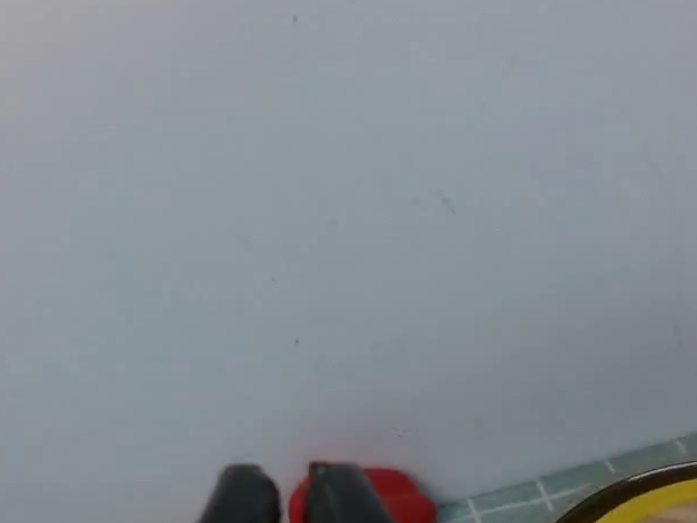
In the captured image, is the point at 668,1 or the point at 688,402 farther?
the point at 688,402

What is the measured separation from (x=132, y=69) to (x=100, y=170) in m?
0.05

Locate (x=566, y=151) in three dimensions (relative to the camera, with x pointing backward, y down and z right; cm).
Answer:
(-54.6, -5.7, 11.2)

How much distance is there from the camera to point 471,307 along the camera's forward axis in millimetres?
592

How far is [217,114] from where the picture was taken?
1.583 feet

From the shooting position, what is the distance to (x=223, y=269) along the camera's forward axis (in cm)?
53.6

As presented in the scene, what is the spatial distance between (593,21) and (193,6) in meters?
0.19

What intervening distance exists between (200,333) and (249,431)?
0.275 ft

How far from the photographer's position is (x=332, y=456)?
2.088 ft

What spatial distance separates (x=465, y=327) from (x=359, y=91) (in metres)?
0.17

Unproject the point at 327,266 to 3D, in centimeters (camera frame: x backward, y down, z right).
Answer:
(-55.1, 0.2, -1.1)

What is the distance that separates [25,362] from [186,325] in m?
0.09

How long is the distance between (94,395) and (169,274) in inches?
3.59

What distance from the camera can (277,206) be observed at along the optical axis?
521 mm

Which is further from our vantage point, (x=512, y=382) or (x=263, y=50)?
(x=512, y=382)

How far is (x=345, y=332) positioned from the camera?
581mm

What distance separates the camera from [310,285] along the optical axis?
0.56 meters

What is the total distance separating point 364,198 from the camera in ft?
1.74

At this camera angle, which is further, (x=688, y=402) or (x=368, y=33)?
(x=688, y=402)

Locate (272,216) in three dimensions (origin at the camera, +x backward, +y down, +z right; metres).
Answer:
(-0.524, -0.023, -0.038)

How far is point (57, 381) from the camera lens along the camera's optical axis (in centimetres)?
55.3
